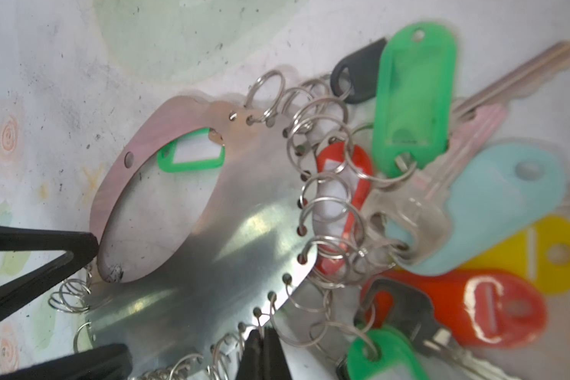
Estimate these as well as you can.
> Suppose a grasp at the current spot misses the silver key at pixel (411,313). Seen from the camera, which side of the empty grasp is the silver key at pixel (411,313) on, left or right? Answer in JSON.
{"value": "right"}
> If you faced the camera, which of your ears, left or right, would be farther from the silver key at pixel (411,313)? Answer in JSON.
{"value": "right"}
